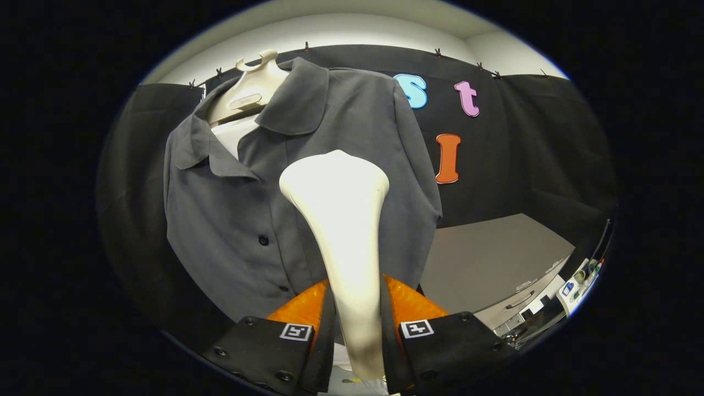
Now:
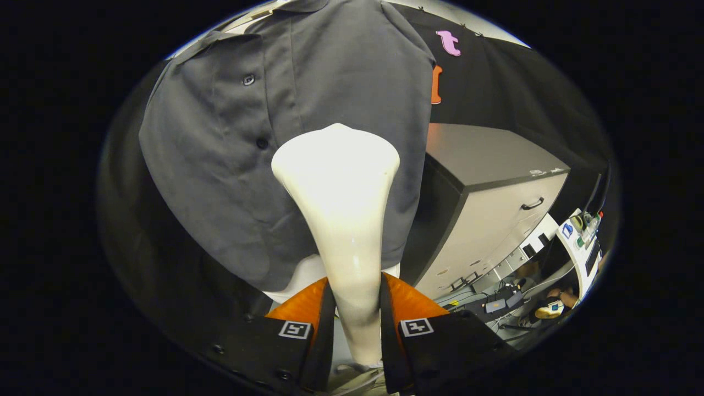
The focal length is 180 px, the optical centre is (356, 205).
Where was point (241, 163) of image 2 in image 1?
[268, 295]
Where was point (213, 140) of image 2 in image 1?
[243, 275]
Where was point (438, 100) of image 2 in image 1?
[454, 177]
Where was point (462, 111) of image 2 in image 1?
[479, 184]
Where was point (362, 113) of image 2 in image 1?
hidden
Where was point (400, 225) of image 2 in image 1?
hidden
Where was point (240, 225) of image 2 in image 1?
hidden
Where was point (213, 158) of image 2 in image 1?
[244, 286]
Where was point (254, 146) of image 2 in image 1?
[278, 287]
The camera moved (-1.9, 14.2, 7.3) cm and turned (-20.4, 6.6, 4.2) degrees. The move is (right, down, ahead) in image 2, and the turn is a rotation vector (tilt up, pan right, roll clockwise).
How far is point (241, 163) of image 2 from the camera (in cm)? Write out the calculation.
Same point in image 1: (268, 295)
Lens distortion: too large to triangulate
Estimated depth ~ 17.5 cm
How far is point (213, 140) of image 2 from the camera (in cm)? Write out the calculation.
Same point in image 1: (243, 275)
Lens distortion: too large to triangulate
Estimated depth ~ 14.7 cm
